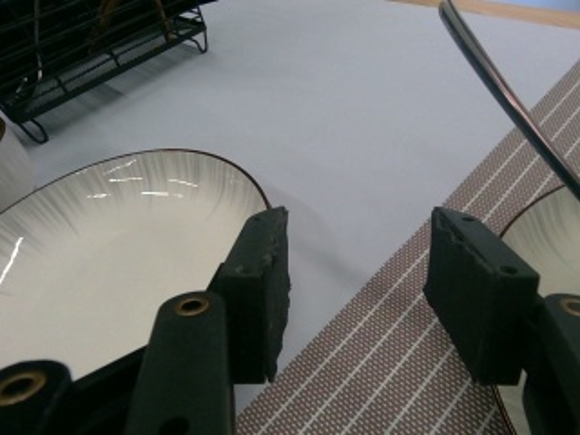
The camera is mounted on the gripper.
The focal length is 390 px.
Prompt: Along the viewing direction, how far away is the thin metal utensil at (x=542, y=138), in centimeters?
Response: 11

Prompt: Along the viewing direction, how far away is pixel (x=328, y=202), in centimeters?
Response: 24

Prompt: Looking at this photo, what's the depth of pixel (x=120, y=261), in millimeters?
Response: 230

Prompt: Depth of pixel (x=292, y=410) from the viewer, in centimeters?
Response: 16

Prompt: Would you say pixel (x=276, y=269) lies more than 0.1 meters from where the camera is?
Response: no

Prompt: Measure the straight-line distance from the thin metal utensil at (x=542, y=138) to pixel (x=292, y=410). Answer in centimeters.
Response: 14

